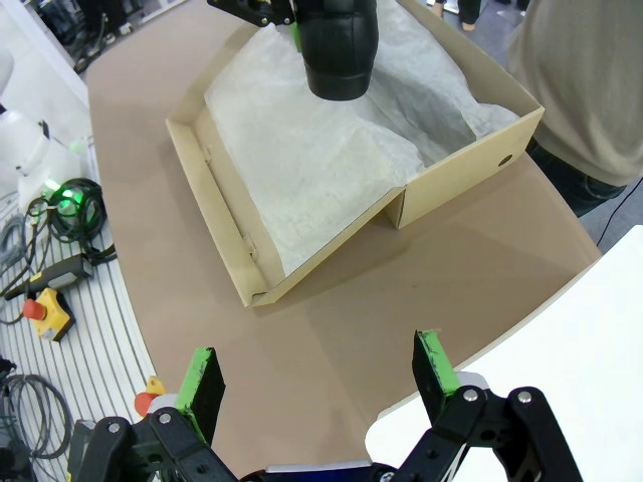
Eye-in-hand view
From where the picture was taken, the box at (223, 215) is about 46.4 cm away.
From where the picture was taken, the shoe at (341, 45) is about 24.9 cm away.
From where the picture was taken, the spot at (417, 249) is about 43.4 cm away.
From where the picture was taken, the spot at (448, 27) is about 42.4 cm away.
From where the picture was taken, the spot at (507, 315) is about 39.2 cm away.
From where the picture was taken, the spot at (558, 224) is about 41.9 cm away.
